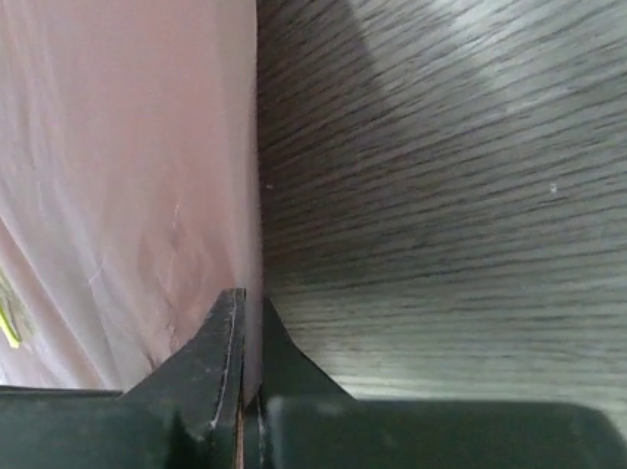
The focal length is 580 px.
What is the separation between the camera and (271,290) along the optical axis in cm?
16.2

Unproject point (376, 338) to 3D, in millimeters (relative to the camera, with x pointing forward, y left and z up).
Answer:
(139, -15, -25)

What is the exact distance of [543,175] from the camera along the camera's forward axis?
98 millimetres

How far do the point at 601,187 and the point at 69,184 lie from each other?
19.4 centimetres

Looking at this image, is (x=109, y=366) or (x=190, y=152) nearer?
(x=190, y=152)

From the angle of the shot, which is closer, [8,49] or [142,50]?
[142,50]

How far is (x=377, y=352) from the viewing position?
0.14 meters

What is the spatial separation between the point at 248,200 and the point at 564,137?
3.29 inches

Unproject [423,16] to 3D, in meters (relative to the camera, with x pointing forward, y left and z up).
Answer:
(0.103, -0.019, 0.038)

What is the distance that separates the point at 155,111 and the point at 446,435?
153mm

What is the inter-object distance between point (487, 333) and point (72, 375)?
0.901ft

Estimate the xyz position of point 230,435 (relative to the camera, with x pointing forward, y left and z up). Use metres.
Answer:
(0.066, 0.010, -0.023)

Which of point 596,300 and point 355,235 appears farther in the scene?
point 355,235

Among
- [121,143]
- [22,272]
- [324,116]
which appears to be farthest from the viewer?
[22,272]

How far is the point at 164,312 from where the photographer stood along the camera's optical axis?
20.4 centimetres

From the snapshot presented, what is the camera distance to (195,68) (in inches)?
5.86

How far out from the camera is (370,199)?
125mm

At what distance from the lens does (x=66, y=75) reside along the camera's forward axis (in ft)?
0.64

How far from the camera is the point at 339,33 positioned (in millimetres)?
116

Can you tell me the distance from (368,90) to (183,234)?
0.09 metres

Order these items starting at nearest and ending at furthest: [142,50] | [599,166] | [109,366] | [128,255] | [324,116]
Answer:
[599,166]
[324,116]
[142,50]
[128,255]
[109,366]

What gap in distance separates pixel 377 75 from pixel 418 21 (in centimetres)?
1.3

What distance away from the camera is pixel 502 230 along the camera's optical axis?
107 millimetres
